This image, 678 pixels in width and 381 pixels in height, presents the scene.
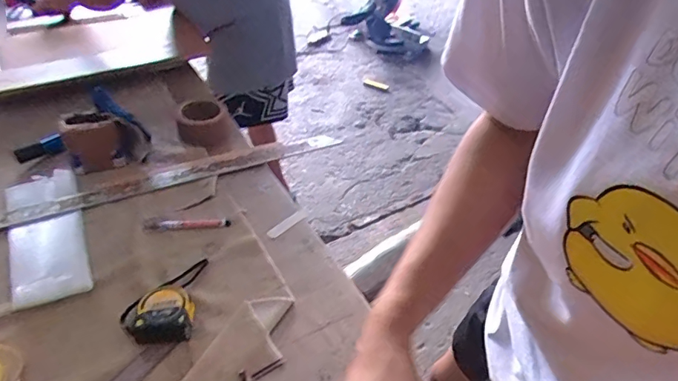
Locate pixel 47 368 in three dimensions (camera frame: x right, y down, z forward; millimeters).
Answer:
(-343, 210, 538)

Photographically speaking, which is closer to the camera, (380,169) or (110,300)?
(110,300)

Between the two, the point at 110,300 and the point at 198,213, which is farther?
the point at 198,213

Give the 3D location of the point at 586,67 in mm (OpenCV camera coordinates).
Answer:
(135, -67, 255)

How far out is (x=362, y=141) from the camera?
2.317 m

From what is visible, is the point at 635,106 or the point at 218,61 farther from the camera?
the point at 218,61

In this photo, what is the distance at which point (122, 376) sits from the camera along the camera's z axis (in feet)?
1.776

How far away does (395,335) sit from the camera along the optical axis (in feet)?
1.163

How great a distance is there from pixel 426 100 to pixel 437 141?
15.43 inches

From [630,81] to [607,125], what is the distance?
0.026 metres

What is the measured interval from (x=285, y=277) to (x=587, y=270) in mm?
441

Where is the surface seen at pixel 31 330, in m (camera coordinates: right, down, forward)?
(-0.380, 0.174, 0.564)

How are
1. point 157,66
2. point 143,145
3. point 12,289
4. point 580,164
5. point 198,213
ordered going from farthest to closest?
point 157,66, point 143,145, point 198,213, point 12,289, point 580,164

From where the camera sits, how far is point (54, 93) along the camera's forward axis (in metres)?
0.932

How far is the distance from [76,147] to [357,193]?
132.4cm

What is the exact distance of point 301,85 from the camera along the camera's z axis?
2703 mm

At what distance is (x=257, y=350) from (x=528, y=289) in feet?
1.081

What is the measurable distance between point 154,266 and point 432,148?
177.6 centimetres

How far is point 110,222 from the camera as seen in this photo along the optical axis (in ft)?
2.333

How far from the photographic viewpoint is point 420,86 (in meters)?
2.726

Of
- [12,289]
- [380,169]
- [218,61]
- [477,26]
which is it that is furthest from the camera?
[380,169]

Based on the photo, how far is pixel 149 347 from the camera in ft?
1.852

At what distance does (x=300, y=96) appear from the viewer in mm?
2615
